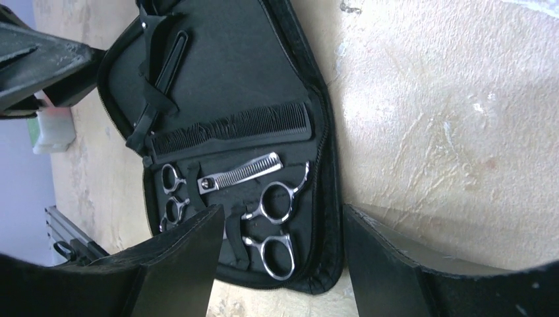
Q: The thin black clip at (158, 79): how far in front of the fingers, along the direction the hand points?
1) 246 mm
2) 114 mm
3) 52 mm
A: 2
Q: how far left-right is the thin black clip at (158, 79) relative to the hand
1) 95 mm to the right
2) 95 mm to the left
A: 2
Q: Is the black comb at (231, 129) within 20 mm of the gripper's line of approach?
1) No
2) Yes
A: 1
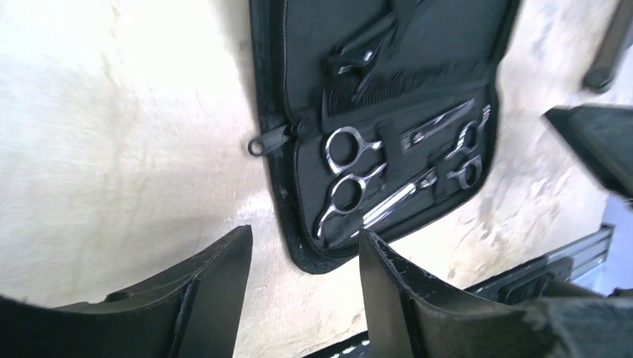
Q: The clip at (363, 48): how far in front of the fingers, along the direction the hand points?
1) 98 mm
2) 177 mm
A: 1
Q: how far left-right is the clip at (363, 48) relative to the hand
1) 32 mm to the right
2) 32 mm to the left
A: 1
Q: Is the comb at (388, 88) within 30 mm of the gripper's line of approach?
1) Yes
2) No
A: 2
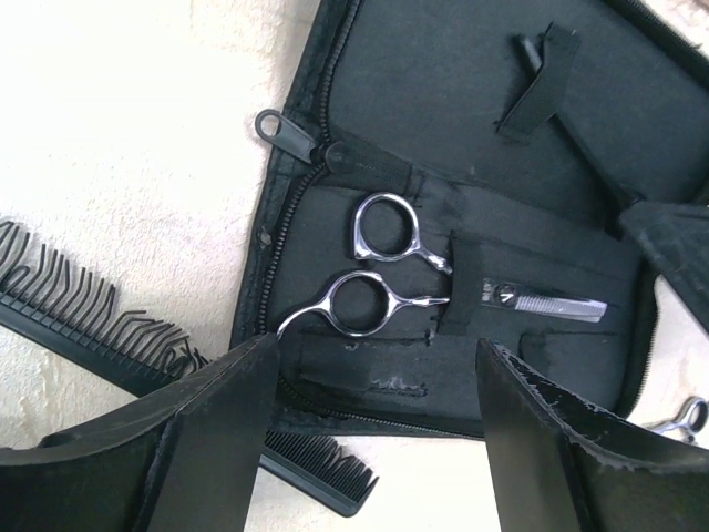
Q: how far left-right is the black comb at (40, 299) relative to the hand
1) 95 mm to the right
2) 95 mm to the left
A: 2
